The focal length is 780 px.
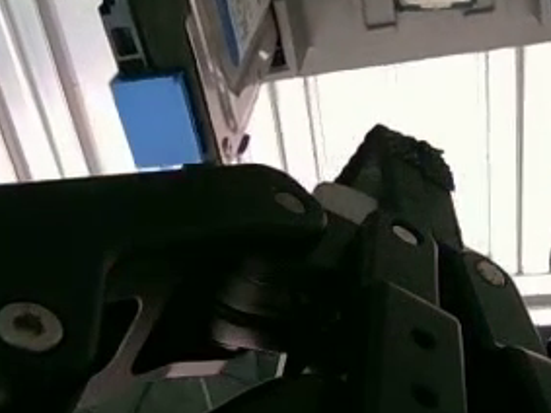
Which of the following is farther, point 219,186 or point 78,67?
point 78,67

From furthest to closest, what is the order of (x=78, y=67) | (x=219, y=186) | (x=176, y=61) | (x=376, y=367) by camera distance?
(x=78, y=67) > (x=176, y=61) > (x=219, y=186) > (x=376, y=367)

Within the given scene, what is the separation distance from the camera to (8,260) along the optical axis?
0.266ft

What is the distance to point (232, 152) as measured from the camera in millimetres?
234

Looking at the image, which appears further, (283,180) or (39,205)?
(283,180)

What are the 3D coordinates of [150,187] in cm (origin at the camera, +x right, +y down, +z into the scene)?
(-1.6, -0.2, 10.2)

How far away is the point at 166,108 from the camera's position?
215mm

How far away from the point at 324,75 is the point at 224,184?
264mm

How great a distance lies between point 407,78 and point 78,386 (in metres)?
0.315

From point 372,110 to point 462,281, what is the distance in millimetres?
265

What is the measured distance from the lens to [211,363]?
0.108 meters

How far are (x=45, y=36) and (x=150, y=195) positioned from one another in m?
0.309

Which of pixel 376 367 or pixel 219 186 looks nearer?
pixel 376 367

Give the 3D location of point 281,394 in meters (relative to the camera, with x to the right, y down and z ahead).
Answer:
(0.001, 0.021, 0.086)

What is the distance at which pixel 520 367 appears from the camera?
9.7 cm

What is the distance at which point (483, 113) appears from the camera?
0.372 metres

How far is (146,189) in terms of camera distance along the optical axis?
101 millimetres

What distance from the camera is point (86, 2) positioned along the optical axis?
0.371 meters

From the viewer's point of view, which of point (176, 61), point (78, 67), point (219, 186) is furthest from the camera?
point (78, 67)

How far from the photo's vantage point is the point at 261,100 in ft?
1.264

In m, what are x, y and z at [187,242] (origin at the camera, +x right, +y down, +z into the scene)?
(-0.011, 0.005, 0.097)

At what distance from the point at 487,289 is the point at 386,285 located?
0.029 meters
